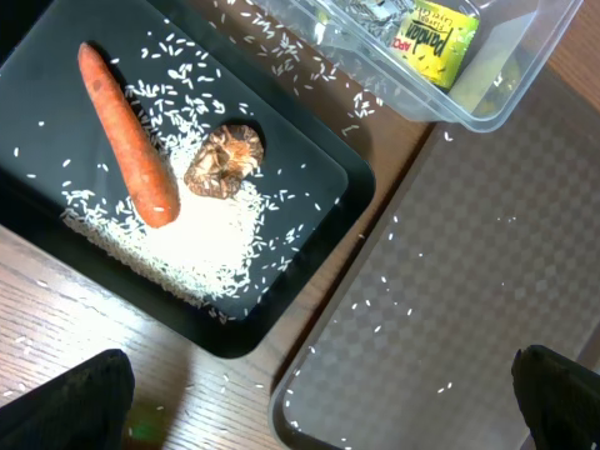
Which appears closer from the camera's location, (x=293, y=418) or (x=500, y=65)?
(x=500, y=65)

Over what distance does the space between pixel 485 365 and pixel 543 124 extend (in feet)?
0.792

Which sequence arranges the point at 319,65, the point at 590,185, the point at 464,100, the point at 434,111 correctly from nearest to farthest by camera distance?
the point at 434,111, the point at 464,100, the point at 319,65, the point at 590,185

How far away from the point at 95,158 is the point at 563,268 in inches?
17.16

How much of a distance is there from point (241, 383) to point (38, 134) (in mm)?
253

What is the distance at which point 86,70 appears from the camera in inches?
11.21

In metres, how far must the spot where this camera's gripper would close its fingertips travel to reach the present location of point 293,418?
0.312

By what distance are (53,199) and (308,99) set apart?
8.13 inches

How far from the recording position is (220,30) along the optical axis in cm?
30.9

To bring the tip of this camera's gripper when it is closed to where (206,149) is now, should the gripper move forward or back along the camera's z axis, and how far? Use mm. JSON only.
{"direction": "forward", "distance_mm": 206}

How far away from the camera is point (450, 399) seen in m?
0.396

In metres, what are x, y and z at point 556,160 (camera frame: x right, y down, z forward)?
(0.246, -0.062, 0.372)

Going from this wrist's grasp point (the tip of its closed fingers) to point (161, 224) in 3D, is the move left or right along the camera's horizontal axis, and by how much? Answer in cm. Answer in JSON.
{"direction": "left", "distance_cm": 10.5}

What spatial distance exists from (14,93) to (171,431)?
29.3 cm

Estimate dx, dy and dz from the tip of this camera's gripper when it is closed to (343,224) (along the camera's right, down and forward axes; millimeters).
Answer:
(31, -34, 236)

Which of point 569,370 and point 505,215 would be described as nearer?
point 569,370

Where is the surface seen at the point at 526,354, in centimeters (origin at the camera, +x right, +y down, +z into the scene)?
(5.2, 2.9, 8.9)

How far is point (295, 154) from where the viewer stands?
0.331 m

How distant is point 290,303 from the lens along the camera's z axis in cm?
32.1

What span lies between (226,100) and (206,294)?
0.155 m

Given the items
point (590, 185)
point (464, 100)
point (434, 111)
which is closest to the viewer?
point (434, 111)

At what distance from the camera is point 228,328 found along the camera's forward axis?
34.2 centimetres

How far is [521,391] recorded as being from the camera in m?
0.090

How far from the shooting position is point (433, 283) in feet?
1.218

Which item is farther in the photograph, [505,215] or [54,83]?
[505,215]

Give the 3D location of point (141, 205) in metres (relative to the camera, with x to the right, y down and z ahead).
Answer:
(-0.111, -0.014, 0.294)

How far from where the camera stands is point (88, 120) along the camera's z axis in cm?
30.3
